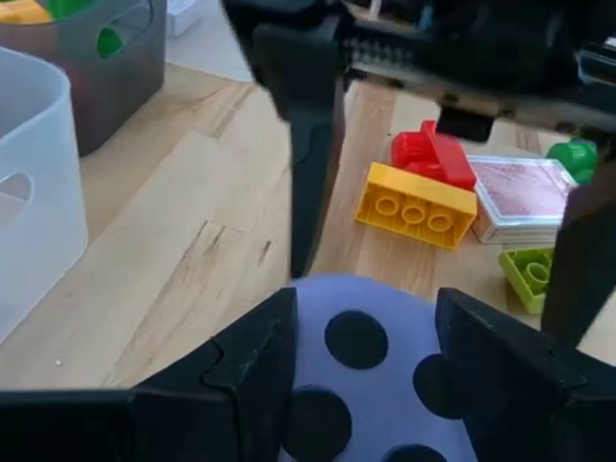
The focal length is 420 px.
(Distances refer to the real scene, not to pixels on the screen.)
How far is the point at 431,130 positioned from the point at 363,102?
0.088m

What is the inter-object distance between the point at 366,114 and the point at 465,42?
0.205 metres

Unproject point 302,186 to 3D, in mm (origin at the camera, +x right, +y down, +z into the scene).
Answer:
(-2, -14, 135)

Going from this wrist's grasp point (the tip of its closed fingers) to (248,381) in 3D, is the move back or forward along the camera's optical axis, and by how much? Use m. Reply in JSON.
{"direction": "back", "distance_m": 0.045}

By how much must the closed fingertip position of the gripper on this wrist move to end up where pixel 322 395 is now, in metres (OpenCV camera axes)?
(-0.014, 0.019, -0.011)

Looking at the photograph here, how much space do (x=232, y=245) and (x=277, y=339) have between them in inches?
5.89

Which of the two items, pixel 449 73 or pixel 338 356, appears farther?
pixel 449 73

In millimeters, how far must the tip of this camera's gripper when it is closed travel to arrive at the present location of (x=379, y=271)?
122

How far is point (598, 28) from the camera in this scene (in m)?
0.118

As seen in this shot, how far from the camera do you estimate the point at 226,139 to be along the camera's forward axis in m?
0.285

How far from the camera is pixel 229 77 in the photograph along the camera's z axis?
335 mm

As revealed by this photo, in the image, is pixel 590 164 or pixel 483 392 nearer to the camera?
pixel 483 392

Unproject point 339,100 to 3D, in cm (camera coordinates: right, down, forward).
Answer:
(1.0, -4.3, 13.6)

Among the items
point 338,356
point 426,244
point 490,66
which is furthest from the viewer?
point 426,244

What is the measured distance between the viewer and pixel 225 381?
6.1 cm

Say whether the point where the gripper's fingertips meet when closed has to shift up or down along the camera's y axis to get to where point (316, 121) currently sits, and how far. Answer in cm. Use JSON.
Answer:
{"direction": "up", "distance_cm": 5.6}

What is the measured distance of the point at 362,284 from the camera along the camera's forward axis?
0.393ft

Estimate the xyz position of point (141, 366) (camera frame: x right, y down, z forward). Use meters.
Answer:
(-0.069, 0.056, 0.176)

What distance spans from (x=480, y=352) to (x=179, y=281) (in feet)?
0.522

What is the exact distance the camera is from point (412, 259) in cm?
23.8

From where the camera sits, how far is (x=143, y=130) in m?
0.277

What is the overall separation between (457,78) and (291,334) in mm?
106

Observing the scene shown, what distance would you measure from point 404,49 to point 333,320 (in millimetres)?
94

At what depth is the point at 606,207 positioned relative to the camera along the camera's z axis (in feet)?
0.408

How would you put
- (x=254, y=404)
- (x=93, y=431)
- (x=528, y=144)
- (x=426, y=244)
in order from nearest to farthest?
(x=93, y=431) < (x=254, y=404) < (x=426, y=244) < (x=528, y=144)

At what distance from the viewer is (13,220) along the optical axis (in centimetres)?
15.5

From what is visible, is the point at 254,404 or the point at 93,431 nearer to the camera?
the point at 93,431
